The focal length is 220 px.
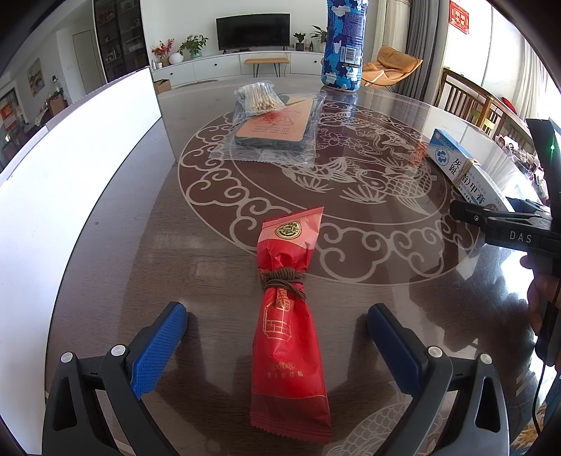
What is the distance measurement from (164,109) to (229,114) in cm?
17.1

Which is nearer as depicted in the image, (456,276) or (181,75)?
(456,276)

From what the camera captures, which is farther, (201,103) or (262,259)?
(201,103)

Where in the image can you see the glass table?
(140, 246)

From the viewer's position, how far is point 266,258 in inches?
4.25

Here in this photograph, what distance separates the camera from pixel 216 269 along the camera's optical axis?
0.131 metres

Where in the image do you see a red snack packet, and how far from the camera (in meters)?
(289,326), 0.087 meters

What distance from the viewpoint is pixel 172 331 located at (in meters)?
0.090

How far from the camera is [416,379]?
0.170 feet

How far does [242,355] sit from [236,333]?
1.3 centimetres

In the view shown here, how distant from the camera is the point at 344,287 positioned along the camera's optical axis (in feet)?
0.405

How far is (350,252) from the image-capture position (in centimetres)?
13.8

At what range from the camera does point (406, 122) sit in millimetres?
284

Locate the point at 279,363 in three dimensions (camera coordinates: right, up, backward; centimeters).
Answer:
(0.2, -4.6, -7.4)

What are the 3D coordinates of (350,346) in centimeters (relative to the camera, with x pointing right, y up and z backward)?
(4.1, -5.6, -10.3)

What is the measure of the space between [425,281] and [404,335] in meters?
0.073

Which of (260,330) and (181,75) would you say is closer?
(260,330)

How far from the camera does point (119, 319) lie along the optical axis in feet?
0.357

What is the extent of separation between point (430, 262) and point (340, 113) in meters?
0.257
